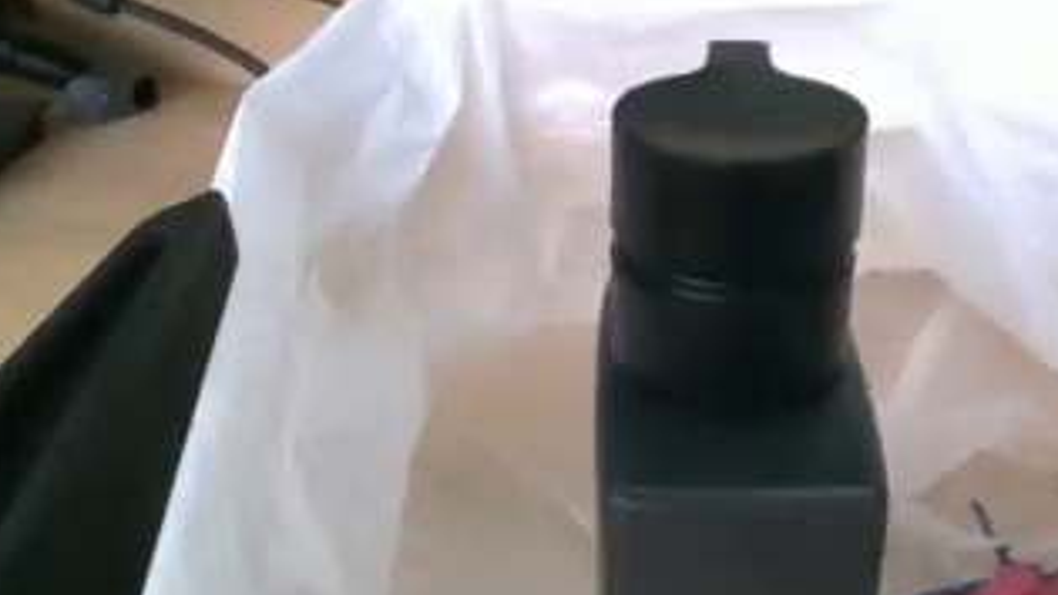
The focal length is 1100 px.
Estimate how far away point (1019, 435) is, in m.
0.278
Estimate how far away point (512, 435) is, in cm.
26.5
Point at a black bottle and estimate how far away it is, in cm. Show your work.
Position in the image: (743, 499)
Edges: (596, 436), (874, 429)
Size in pixels = sqrt((874 - 596)^2 + (436 - 429)^2) = 278 px
True size ≈ 3.6 cm
Distance = focal length * true size / size in pixels = 1100 * 3.6 / 278 = 14.2 cm
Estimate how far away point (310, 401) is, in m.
0.200
